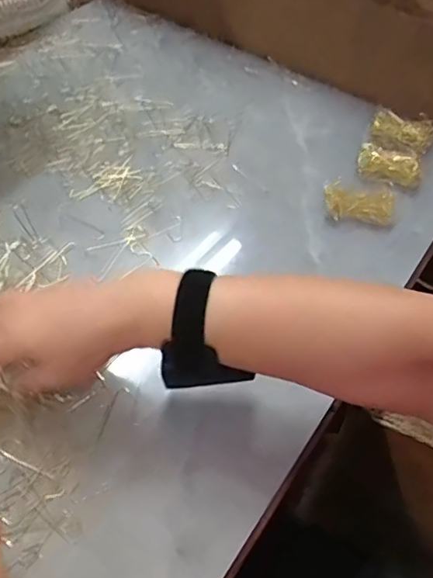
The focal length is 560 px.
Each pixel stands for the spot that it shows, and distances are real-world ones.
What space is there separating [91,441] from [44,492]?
47 millimetres

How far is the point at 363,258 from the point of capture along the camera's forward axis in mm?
548

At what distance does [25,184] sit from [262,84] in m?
0.332

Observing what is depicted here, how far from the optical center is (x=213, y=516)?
1.268ft

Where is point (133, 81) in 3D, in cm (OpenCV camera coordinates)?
(-10.6, -26.6, 73.6)

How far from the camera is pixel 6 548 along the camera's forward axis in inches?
14.54

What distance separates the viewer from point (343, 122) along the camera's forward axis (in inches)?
26.51

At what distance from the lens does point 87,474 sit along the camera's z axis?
40.0cm

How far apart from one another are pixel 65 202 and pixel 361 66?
421mm

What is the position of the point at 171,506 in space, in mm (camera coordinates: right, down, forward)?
(-31, 153, 390)

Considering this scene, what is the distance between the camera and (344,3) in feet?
2.181

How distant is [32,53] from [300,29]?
1.167 ft

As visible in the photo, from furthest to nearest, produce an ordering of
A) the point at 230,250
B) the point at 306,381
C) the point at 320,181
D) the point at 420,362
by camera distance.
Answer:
the point at 320,181, the point at 230,250, the point at 306,381, the point at 420,362

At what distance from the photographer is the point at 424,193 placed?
0.603 metres

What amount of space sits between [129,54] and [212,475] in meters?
0.603

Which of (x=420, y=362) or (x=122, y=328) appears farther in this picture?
(x=122, y=328)

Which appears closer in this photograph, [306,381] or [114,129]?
[306,381]

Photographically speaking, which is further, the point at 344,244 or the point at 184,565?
the point at 344,244

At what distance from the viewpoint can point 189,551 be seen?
1.228 feet

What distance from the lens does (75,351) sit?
14.65 inches

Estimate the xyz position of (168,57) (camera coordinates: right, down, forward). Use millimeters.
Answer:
(-65, -314, 781)

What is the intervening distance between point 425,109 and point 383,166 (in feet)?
0.523

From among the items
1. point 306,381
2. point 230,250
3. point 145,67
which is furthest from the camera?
point 145,67
